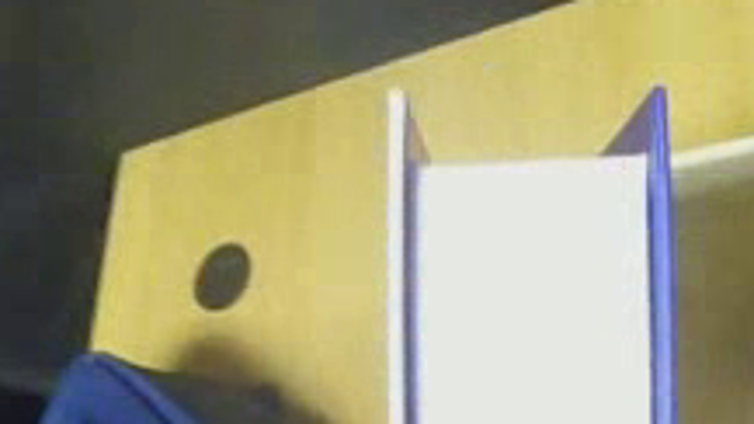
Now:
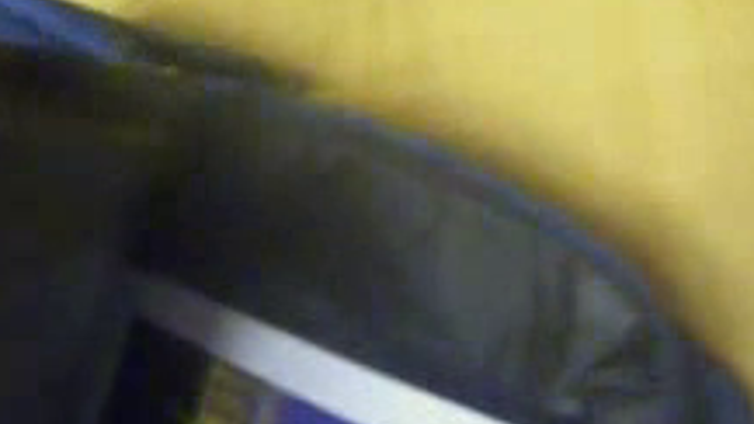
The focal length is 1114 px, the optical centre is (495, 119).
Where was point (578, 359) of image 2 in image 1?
out of view
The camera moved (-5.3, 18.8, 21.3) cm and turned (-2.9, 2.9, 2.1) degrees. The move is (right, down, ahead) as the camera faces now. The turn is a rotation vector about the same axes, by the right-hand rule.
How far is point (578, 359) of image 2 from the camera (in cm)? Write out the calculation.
In image 1: out of view, so can't triangulate
Depth by eye ~ 31.3 cm
